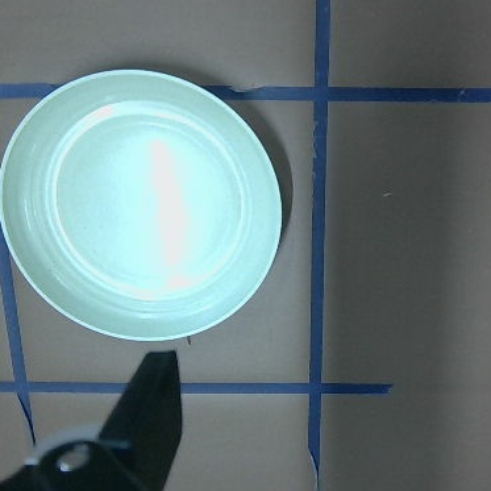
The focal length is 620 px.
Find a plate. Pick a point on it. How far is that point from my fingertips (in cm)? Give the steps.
Where the fingertips would meet: pixel (362, 365), depth ≈ 15.9 cm
Plate: pixel (141, 202), depth ≈ 45.2 cm
Forward = object depth - fingertip depth = 45.2 - 15.9 = 29.3 cm
Right of the fingertips ≈ -14.1 cm
Down from the fingertips ≈ -4.9 cm
Straight-line distance = sqrt(forward^2 + right^2 + down^2) = sqrt(29.3^2 + (-14.1)^2 + (-4.9)^2) = 32.9 cm
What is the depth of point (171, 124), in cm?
43.4
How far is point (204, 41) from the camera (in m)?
0.425
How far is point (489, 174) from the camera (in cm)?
45.5
